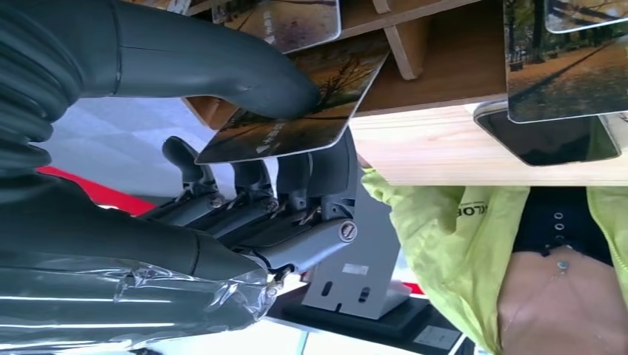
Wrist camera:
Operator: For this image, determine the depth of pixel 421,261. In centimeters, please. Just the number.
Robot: 58.6
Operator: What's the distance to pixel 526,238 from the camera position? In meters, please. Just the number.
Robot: 0.492
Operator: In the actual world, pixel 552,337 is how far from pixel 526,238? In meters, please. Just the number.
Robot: 0.134
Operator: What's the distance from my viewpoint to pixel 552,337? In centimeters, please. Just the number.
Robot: 43.8
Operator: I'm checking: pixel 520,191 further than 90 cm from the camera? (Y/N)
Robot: N.
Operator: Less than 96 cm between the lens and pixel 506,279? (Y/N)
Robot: Y.
